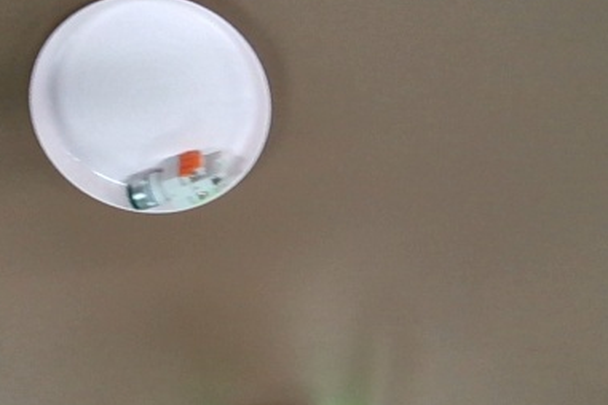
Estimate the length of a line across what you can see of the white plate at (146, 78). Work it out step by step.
Real size ≈ 18.3 cm
Edge pixels: (33, 117), (265, 77)
Size in pixels = √((265 - 33)² + (117 - 77)²) = 235 px
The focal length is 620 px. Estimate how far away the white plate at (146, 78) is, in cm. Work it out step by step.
Distance from the camera = focal length × real size / size in pixels = 620 × 18.3 / 235 = 48.3 cm
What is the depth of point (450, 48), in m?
0.470
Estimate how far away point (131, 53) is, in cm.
46.5
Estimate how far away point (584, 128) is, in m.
0.511
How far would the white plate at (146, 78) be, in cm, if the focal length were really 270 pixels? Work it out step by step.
Distance from the camera = focal length × real size / size in pixels = 270 × 18.3 / 235 = 21.0 cm
